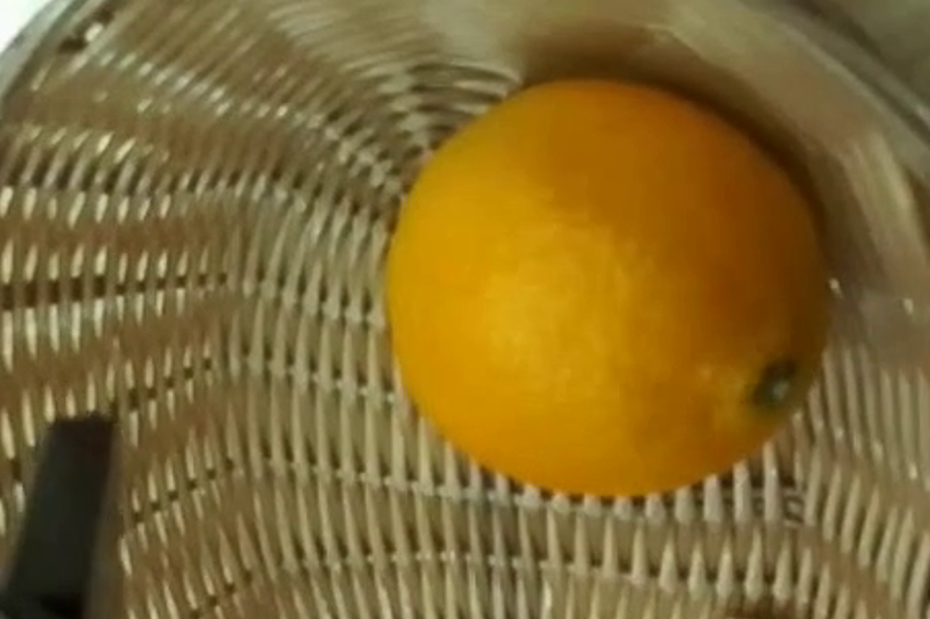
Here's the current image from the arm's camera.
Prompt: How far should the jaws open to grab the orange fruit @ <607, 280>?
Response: 5.7 cm.

